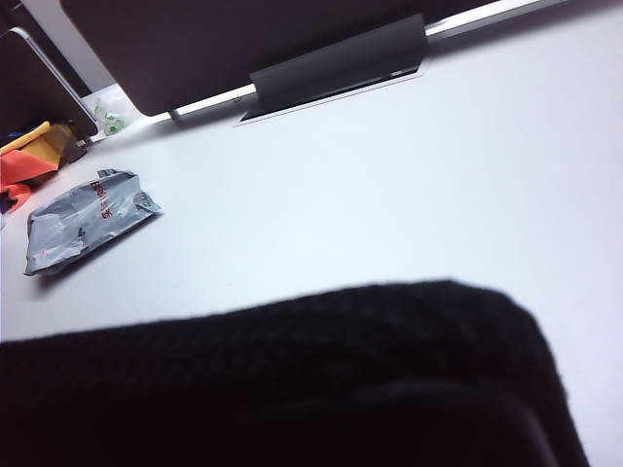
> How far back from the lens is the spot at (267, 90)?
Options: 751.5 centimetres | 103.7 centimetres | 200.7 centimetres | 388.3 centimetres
103.7 centimetres
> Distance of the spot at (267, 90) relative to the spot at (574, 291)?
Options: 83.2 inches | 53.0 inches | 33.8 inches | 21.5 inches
33.8 inches
